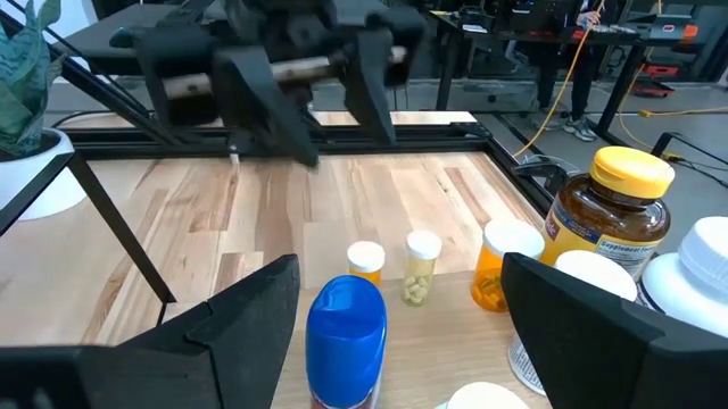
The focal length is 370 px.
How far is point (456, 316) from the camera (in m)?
0.299
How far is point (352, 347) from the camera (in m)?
0.170
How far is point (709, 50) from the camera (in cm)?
376.5
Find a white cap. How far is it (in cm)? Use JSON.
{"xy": [703, 245], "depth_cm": 18.8}
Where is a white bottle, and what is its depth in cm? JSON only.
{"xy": [684, 283], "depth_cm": 19.8}
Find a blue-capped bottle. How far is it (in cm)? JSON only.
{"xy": [347, 314], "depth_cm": 18.2}
